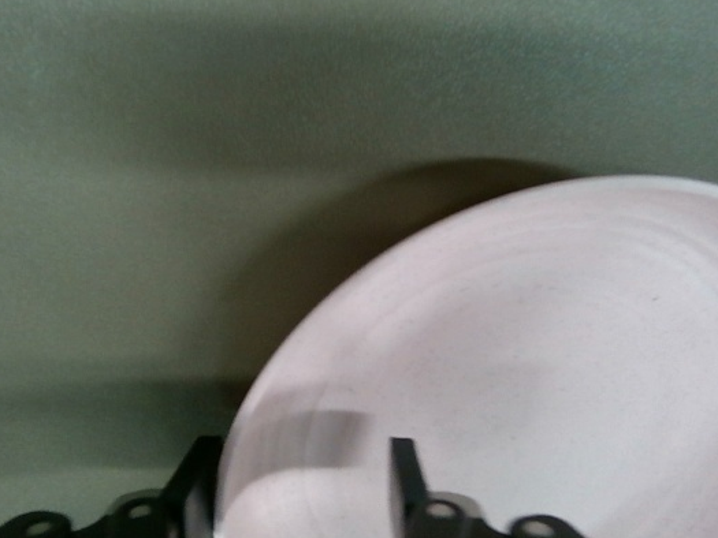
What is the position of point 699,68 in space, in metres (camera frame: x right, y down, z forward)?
(0.091, -0.053, 0.146)

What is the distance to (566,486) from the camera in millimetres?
180

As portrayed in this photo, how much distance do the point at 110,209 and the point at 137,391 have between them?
53mm

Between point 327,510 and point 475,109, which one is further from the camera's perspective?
point 327,510

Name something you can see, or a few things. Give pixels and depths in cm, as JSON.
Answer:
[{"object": "tilted pink plate", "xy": [538, 389], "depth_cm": 16.3}]

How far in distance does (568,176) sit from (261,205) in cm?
8.5

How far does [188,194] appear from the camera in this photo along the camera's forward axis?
12.8cm

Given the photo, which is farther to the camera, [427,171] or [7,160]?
[427,171]

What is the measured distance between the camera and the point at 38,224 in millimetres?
123

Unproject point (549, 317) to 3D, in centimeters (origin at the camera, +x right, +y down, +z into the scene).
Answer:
(5.4, 1.4, 15.3)

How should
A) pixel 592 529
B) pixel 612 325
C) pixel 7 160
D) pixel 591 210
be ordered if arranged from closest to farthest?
pixel 7 160, pixel 591 210, pixel 612 325, pixel 592 529

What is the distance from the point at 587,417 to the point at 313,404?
3.54 inches

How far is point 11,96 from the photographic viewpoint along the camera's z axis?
4.39 inches

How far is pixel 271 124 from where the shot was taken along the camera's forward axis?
0.415 ft

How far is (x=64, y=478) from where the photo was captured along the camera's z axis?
15.1cm

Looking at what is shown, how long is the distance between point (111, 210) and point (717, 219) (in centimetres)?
15.5

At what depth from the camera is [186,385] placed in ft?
0.487

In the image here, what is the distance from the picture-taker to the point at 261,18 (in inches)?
4.61
